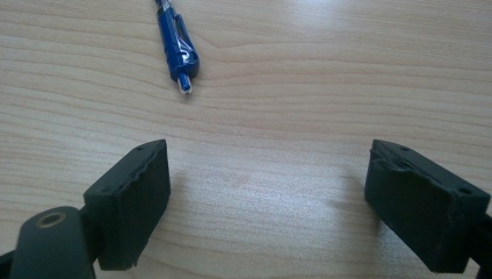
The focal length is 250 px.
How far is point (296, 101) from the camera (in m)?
0.12
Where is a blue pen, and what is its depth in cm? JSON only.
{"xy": [183, 61], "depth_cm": 12.7}
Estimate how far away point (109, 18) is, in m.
0.16
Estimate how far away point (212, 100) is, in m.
0.12
